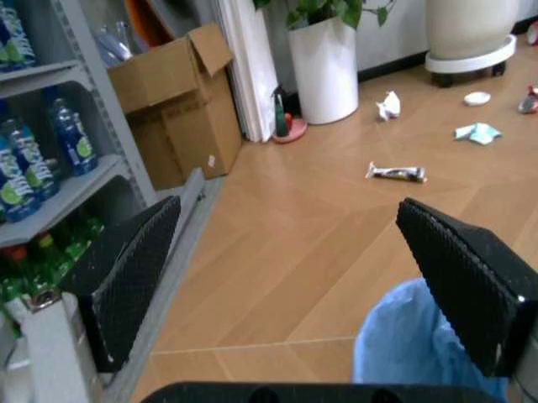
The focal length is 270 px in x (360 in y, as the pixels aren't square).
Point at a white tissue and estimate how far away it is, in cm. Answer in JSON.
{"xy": [391, 107], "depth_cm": 132.6}
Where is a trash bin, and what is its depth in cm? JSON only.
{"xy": [408, 344], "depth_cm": 39.7}
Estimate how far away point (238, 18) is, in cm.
136.4
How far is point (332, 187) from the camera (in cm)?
106.7
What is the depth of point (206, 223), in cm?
114.7
